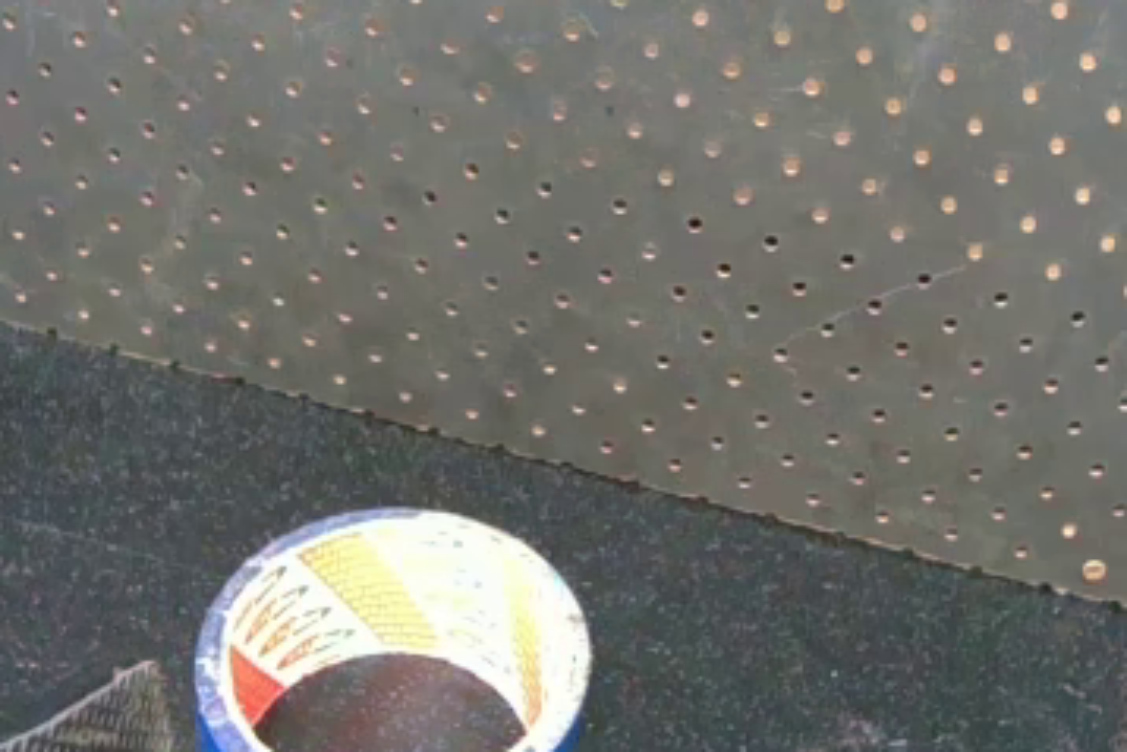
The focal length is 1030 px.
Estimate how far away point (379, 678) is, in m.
0.287
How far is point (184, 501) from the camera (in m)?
0.332
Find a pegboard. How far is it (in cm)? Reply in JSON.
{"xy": [1002, 206], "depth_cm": 31.9}
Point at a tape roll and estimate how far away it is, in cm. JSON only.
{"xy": [379, 583], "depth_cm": 27.3}
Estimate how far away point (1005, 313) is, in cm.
33.3
